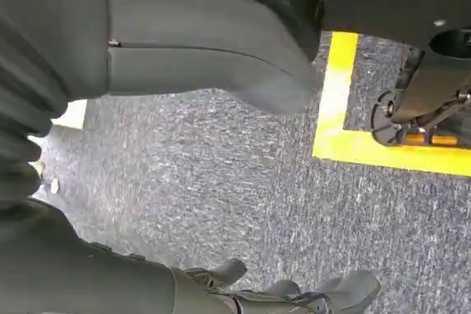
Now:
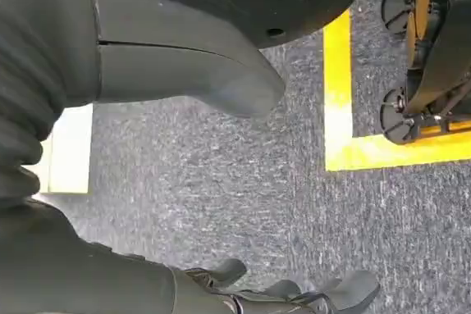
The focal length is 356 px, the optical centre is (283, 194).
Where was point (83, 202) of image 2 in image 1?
[76, 137]
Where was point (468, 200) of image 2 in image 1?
[434, 211]
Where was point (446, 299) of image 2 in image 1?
[396, 297]
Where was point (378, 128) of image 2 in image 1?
[368, 125]
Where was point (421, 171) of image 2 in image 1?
[399, 175]
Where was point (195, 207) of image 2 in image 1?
[184, 165]
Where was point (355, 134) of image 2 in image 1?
[345, 127]
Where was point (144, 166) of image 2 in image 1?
[141, 114]
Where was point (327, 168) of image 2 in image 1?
[314, 154]
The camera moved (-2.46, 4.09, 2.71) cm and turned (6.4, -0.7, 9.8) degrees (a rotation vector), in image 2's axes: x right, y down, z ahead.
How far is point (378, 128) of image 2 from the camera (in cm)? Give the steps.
Same point in image 1: (368, 125)
Lens distortion: small
Corrected for the turn = (368, 125) rotated by (-6.4, 0.7, -9.8) degrees = (362, 152)
Parallax in y = 152 - 128 = 24 px
Pixels from centre = 152 - 194 = -42 px
Depth = (focal length * move down - pixels from centre * move ahead) / parallax = (356 * 4.09 - (-42) * 2.71) / 24 = (1456.04 - (-113.82)) / 24 = 1569.86 / 24 = 65.4 cm
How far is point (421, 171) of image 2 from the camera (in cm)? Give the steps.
Same point in image 1: (399, 175)
Lens distortion: small
Corrected for the turn = (399, 175) rotated by (-6.4, 0.7, -9.8) degrees = (402, 195)
Parallax in y = 195 - 171 = 24 px
Pixels from centre = 195 - 194 = 1 px
Depth = (focal length * move down - pixels from centre * move ahead) / parallax = (356 * 4.09 - 1 * 2.71) / 24 = (1456.04 - 2.71) / 24 = 1453.33 / 24 = 60.6 cm
